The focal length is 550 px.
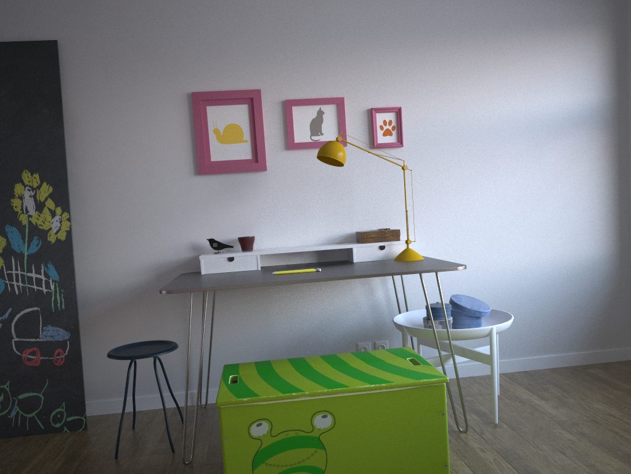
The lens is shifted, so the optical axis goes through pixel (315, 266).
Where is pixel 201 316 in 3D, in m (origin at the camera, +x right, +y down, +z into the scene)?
(-0.64, 0.28, 3.06)

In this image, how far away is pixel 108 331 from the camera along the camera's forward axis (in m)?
3.01

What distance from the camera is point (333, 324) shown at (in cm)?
315

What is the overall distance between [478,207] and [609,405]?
1247mm

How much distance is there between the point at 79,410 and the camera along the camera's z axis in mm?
2814

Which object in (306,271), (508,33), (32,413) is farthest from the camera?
(508,33)

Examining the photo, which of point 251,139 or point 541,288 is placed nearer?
point 251,139

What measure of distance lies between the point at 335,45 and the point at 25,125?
1691 millimetres

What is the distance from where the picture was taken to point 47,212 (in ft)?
9.22

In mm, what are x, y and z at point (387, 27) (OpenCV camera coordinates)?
(400, -1334, 3042)

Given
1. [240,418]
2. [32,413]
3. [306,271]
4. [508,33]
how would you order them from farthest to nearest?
[508,33], [32,413], [306,271], [240,418]

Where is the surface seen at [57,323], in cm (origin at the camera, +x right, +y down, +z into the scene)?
(-133, 29, 281)

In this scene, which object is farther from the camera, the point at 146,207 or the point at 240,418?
the point at 146,207

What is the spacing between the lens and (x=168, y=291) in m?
2.23

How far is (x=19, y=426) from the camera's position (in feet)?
9.13

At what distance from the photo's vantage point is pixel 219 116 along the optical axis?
117 inches

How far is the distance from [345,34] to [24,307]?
7.35 ft

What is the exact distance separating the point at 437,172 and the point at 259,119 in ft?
3.46

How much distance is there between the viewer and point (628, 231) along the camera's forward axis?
3305mm

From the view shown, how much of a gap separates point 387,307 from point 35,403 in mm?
1947

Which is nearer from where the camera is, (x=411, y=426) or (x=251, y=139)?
(x=411, y=426)

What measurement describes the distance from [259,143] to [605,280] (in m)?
2.23

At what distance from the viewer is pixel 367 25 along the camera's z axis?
3029mm
